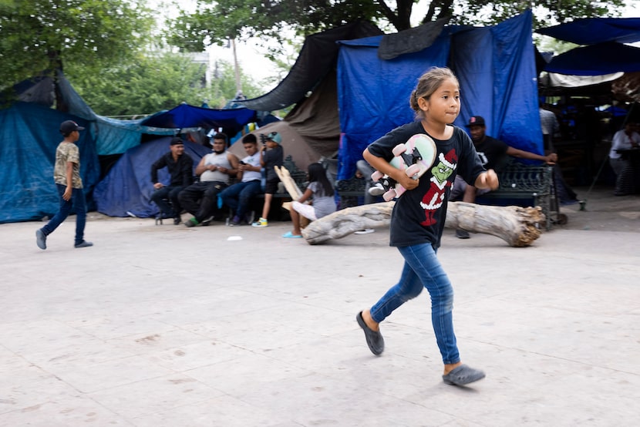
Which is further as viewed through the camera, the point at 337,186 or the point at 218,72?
the point at 218,72

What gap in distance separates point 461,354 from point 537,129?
6477 mm

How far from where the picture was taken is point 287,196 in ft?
42.2

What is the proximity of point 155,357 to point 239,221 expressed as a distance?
8676 millimetres

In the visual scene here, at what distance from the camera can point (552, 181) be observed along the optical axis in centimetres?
1027

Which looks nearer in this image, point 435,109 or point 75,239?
point 435,109

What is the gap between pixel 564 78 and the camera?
1588 cm

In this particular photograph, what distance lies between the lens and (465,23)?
12719mm

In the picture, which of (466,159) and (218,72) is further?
(218,72)

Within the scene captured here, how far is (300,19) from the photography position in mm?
13297

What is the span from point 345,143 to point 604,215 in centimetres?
447

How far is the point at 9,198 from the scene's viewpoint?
15609 millimetres

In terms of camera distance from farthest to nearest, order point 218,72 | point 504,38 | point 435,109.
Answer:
1. point 218,72
2. point 504,38
3. point 435,109

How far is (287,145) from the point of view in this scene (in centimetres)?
1366

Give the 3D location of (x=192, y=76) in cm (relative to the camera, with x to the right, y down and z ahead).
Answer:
(-705, -756, 3756)

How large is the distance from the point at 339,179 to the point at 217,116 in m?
5.40

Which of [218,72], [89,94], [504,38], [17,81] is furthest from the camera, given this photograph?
[218,72]

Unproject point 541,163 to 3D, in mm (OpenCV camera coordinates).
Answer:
(3216, -721, 9867)

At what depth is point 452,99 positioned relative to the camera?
3.65 metres

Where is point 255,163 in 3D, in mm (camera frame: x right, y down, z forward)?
(-1253, -968, 13234)

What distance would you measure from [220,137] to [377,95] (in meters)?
3.71

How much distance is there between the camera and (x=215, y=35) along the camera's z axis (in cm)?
1318

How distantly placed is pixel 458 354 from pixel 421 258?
538 millimetres
